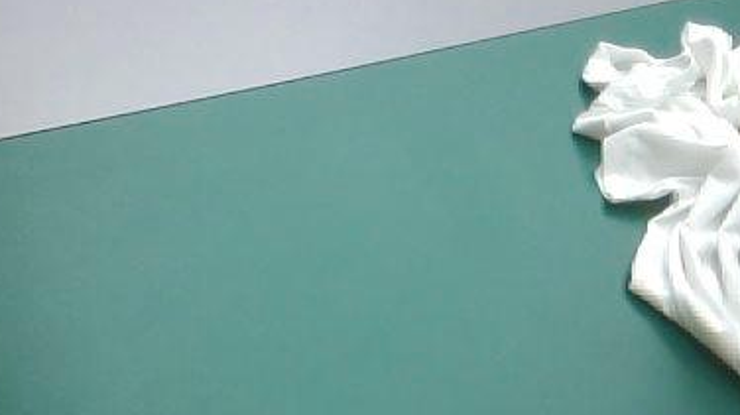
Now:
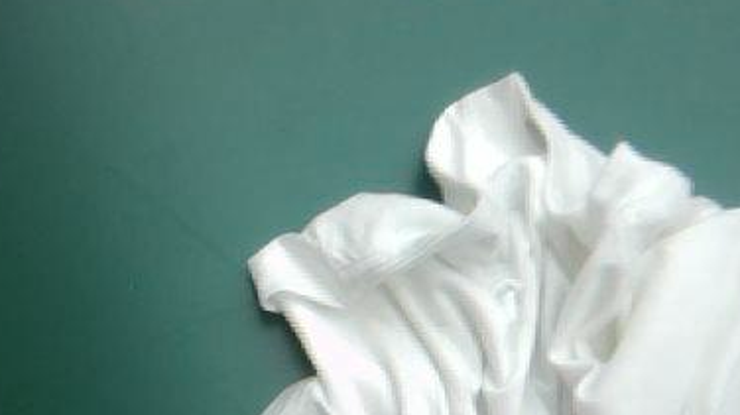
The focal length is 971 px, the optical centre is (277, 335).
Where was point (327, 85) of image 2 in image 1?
[191, 363]
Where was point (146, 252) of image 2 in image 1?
out of view
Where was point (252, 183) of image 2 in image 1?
out of view
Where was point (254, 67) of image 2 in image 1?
[141, 351]
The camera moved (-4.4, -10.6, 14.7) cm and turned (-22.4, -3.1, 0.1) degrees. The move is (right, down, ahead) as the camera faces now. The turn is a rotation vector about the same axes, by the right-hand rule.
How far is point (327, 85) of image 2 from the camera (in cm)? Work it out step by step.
In image 1: (191, 363)
Lens distortion: small
Without the rotation = (191, 363) rotated by (22.4, 3.1, -0.1) degrees = (240, -32)
Shift in y = -32 - 85 = -117 px
Pixels from centre = -32 - 335 = -367 px
Depth = (focal length * move down - pixels from centre * move ahead) / shift = (971 * (-10.6) - (-367) * 14.7) / (-117) = (-10292.6 - (-5394.9)) / (-117) = -4897.7 / (-117) = 41.9 cm
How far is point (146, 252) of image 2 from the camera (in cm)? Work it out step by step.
In image 1: out of view, so can't triangulate
Depth ≈ 40.3 cm
